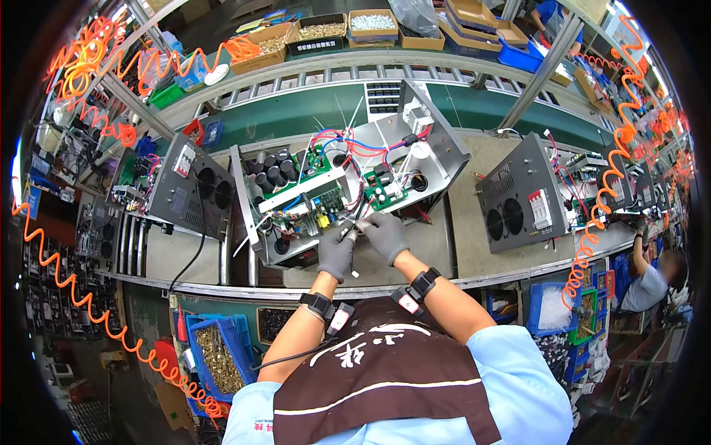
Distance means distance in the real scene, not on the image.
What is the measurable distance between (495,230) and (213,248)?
113.2cm

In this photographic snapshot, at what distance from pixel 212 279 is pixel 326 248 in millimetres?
700

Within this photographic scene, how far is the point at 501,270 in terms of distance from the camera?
0.754 m

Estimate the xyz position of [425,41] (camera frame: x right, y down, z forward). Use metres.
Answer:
(0.207, -0.567, 0.493)

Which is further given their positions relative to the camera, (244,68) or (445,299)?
(244,68)

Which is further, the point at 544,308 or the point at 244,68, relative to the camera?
the point at 544,308

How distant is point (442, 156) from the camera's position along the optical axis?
0.548 metres

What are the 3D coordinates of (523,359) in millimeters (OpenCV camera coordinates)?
(195, 153, 180)

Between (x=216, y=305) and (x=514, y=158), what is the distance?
1.194 meters

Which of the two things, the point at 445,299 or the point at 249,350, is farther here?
the point at 249,350

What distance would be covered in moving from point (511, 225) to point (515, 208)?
5.7 centimetres

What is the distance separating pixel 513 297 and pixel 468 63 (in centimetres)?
113.7

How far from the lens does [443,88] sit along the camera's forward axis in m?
0.975

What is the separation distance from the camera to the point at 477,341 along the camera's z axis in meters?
0.279

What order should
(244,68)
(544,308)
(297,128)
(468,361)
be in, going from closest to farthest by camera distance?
(468,361) < (244,68) < (544,308) < (297,128)

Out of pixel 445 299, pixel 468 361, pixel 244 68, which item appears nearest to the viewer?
pixel 468 361

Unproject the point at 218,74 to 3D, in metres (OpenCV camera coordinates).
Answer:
(-0.479, -0.537, 0.544)

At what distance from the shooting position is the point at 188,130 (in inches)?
38.96

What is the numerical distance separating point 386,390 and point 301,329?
0.218 metres

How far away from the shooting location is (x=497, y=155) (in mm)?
871

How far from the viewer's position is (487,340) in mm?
260

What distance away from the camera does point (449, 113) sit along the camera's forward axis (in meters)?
0.926

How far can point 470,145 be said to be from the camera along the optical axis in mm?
880
